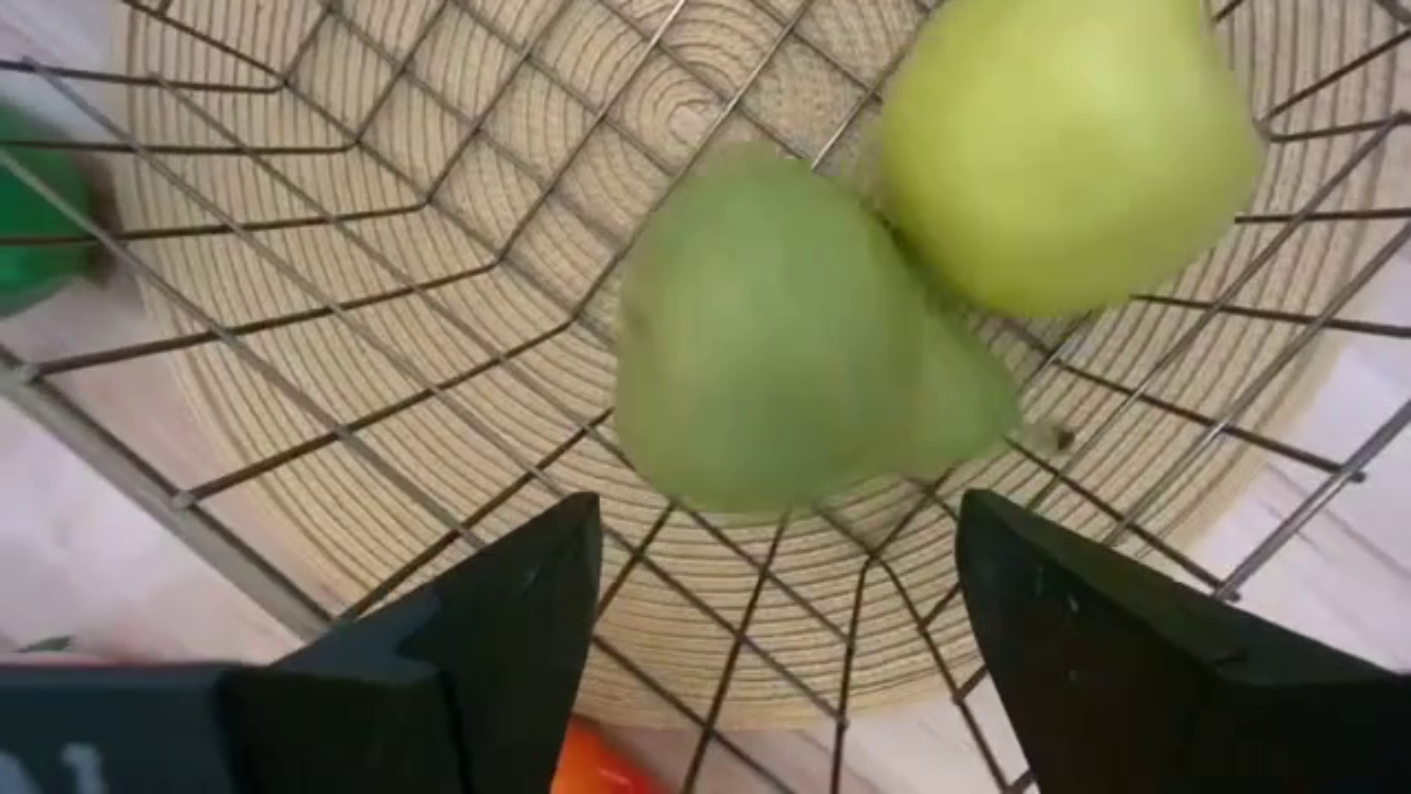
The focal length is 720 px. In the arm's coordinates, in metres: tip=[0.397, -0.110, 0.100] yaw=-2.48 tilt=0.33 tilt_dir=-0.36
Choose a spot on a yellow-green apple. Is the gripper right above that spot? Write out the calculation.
Yellow-green apple: at (1063, 144)
Spot straight below the gripper: (807, 438)
Offset right in the picture ~ 0.047 m
Offset up in the picture ~ 0.061 m
Picture right, in the arm's axes = (cos(yaw), sin(yaw)) = (cos(-2.48), sin(-2.48)) = (-0.789, -0.614)
Picture up, in the arm's axes = (-sin(yaw), cos(yaw)) = (0.614, -0.789)
Move = offset right * picture right + offset up * picture up = 0.047 * (-0.789, -0.614) + 0.061 * (0.614, -0.789) = (0.000, -0.077) m
Target = tip + move = (0.397, -0.110) + (0.000, -0.077) = (0.397, -0.187) m
Length of the move = sqrt(0.000**2 + (-0.077)**2) = 0.077 m
Lined up (within 0.02 m)? 0.077 >= 0.02, so no
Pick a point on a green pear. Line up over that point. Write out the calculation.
Green pear: at (785, 342)
Spot straight below the gripper: (807, 438)
Offset right in the picture ~ -0.001 m
Offset up in the picture ~ 0.027 m
Picture right, in the arm's axes = (cos(yaw), sin(yaw)) = (cos(-2.48), sin(-2.48)) = (-0.789, -0.614)
Picture up, in the arm's axes = (-sin(yaw), cos(yaw)) = (0.614, -0.789)
Move = offset right * picture right + offset up * picture up = -0.001 * (-0.789, -0.614) + 0.027 * (0.614, -0.789) = (0.017, -0.021) m
Target = tip + move = (0.397, -0.110) + (0.017, -0.021) = (0.414, -0.131) m
Length of the move = sqrt(0.017**2 + (-0.021)**2) = 0.027 m
Lined up to begin with (within 0.02 m)? 0.027 >= 0.02, so no
